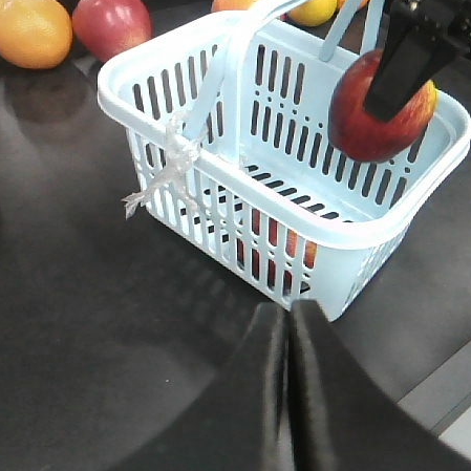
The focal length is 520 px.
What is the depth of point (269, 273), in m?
0.43
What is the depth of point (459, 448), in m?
0.38
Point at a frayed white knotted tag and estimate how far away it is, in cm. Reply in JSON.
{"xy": [179, 155], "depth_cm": 35.0}
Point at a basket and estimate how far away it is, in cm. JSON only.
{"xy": [303, 220], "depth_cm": 32.3}
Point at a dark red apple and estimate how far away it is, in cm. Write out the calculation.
Pixel: (109, 18)
Edge pixels: (77, 36), (142, 3)
Size in the image = √((142 - 77)² + (36 - 3)²) = 73 px
Actual size ≈ 9.1 cm
Depth = focal length × actual size / size in the image = 520 × 9.1 / 73 = 64.8 cm
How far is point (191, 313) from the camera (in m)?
0.44
